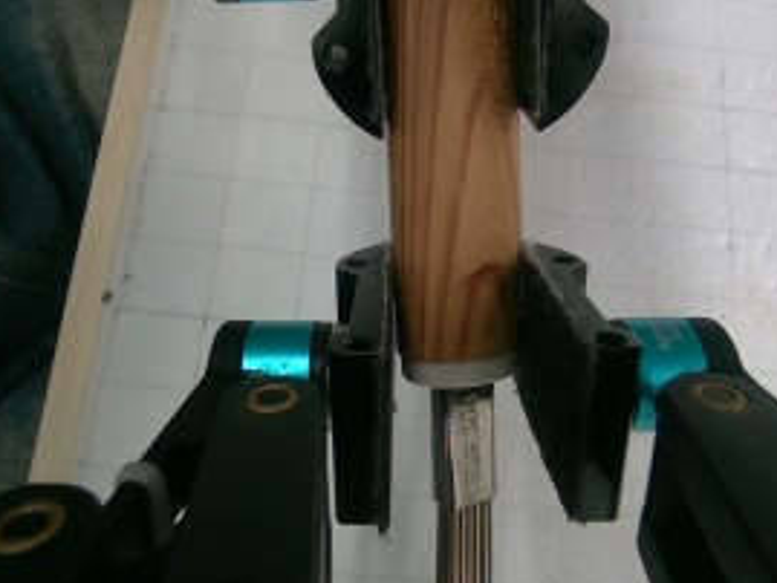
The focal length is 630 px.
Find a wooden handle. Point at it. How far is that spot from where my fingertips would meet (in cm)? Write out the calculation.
Where the fingertips would meet: pixel (440, 309), depth: about 11.2 cm
Wooden handle: pixel (454, 177), depth: about 8.2 cm
Ahead = object depth - fingertip depth = 8.2 - 11.2 = -3.0 cm
Right of the fingertips: about 0.0 cm
Down from the fingertips: about -1.9 cm
Distance = sqrt(ahead^2 + right^2 + down^2) = sqrt((-3.0)^2 + 0.0^2 + (-1.9)^2) = 3.6 cm
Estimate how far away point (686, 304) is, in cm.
17.2
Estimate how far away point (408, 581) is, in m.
0.151
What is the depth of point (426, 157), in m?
0.082
